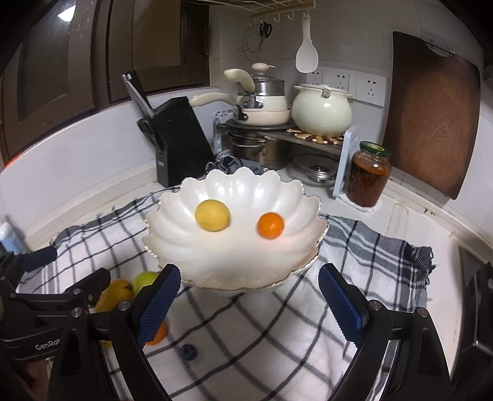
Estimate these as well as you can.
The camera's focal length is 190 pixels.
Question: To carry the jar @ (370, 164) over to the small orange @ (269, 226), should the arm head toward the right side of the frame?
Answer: no

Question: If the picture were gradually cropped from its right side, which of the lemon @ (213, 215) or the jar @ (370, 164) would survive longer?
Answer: the lemon

